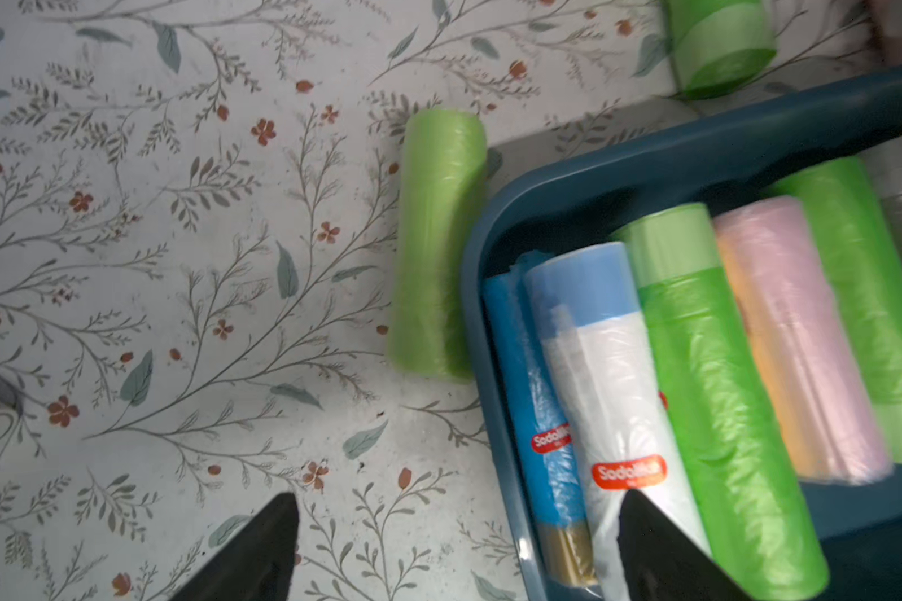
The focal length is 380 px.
Looking at this frame, how far are the fingertips from the blue roll located at (541, 426)? A rough figure will do. Use a full sentence.
The separation between the fingertips and the blue roll located at (541, 426) measures 96 mm.

my fingertips and the dark teal plastic storage box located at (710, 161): how far apart? A rough figure will do. Use a full sentence.
Right now, the dark teal plastic storage box is 204 mm from the gripper tips.

How far does the pink roll located at (808, 368) sit to either side of the jaws? A rough figure will do. Use a full sentence.
Laterally, the pink roll located at (808, 368) lies away from the gripper tips by 165 mm to the right.

In the approach direction, what's the distance between the fingertips and the pink roll located at (808, 368)? A rough figure will do. Use a full sentence.
The axial distance from the jaws to the pink roll located at (808, 368) is 82 mm.

